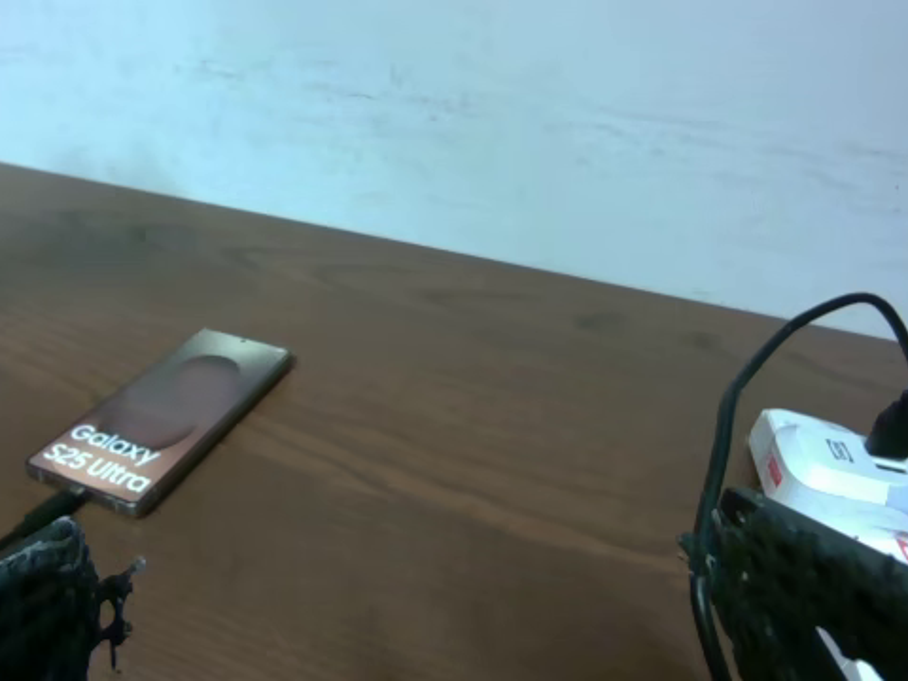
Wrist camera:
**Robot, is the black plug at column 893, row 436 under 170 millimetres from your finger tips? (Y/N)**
N

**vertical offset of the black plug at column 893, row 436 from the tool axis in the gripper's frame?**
93 millimetres down

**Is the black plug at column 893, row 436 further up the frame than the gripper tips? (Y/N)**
Y

